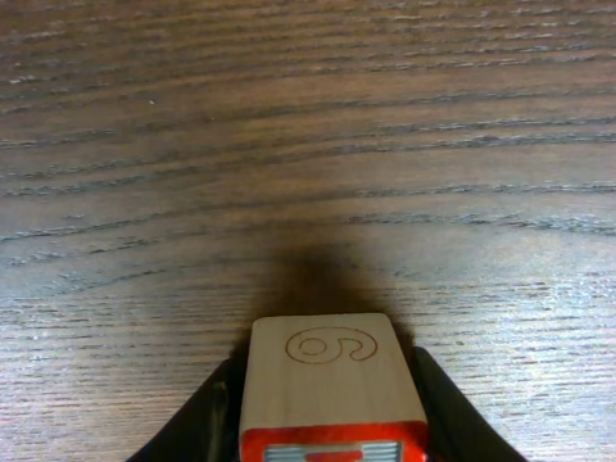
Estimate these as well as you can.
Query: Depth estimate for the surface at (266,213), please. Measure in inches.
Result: 3.3 inches.
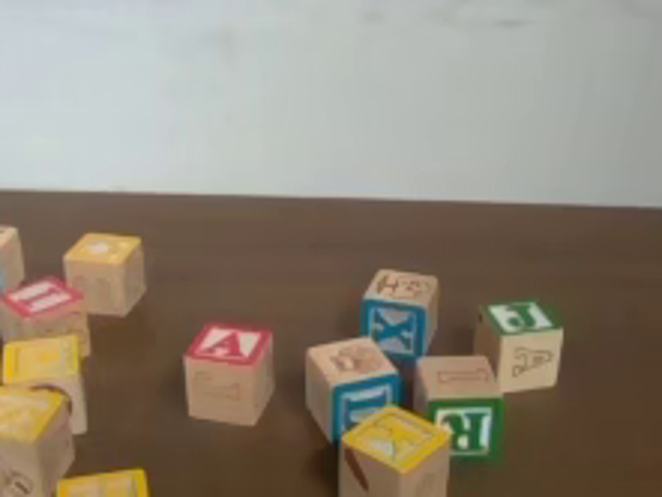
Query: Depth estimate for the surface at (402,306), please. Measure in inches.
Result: 18.0 inches.
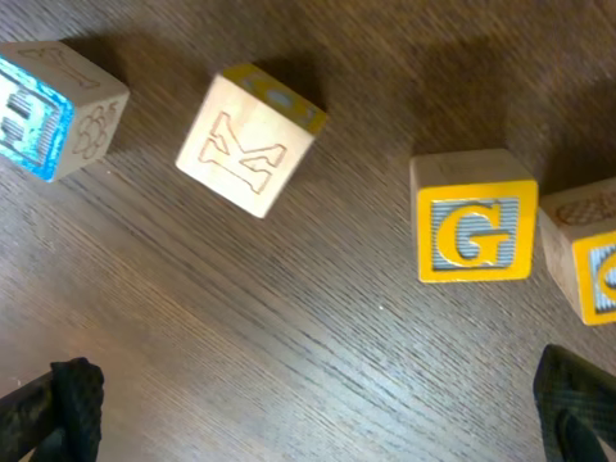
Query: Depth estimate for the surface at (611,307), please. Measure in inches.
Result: 4.7 inches.
